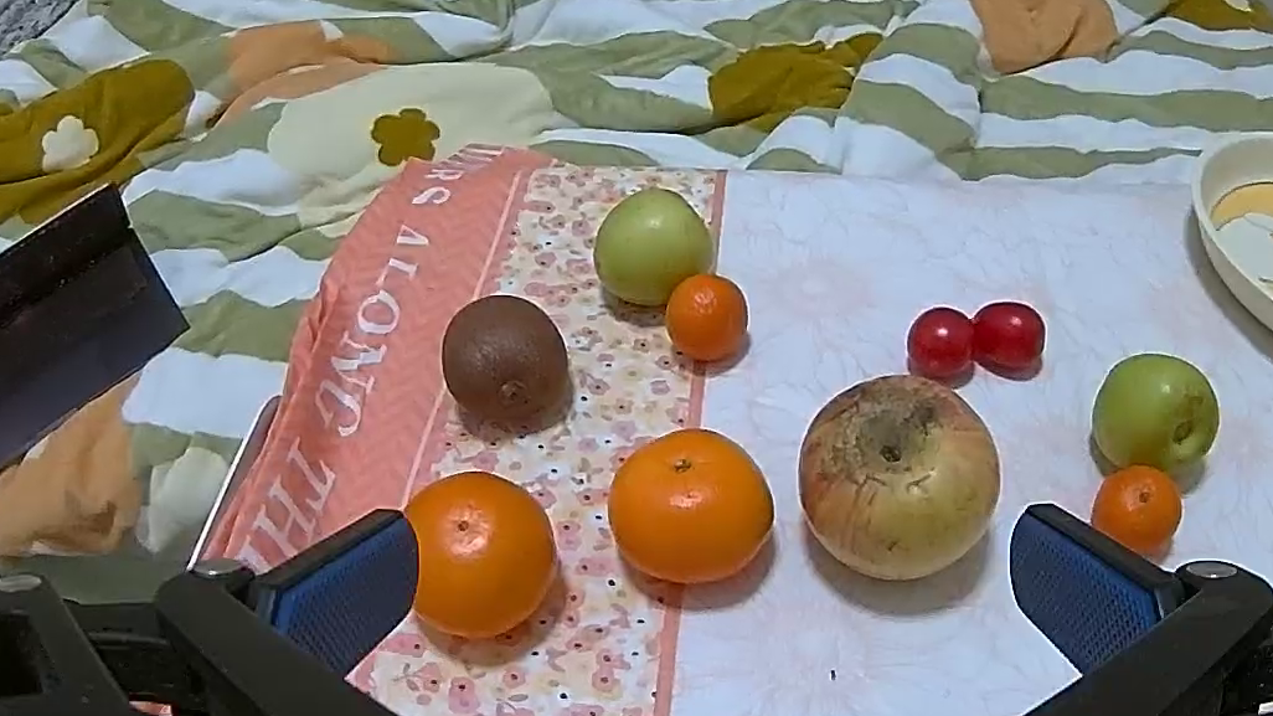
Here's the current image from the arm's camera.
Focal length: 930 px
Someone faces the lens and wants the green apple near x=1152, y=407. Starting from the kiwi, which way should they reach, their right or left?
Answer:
Left.
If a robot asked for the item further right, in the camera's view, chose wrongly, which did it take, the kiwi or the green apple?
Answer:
The kiwi.
